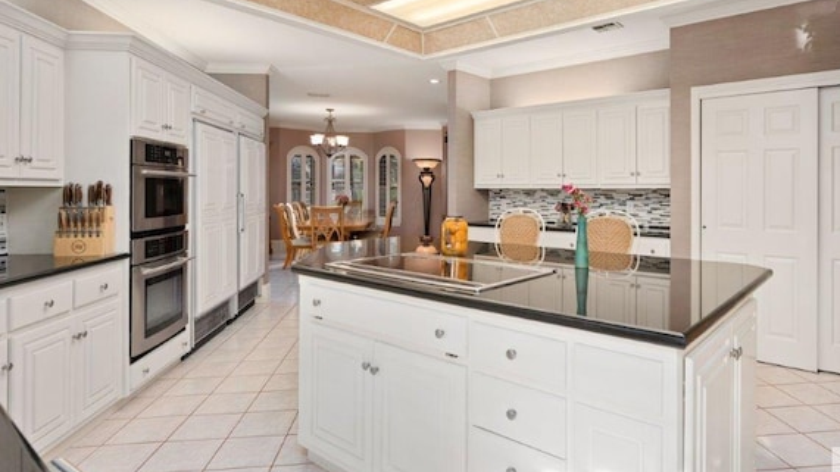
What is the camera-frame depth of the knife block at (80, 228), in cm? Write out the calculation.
Opposite edges: (53, 236), (115, 236)
Physical size across the line of sight ≈ 34.2 cm
Size in pixels = 115 - 53 = 62 px
Focal length ≈ 510 px
Distance = focal length * physical size / size in pixels = 510 * 34.2 / 62 = 281.3 cm
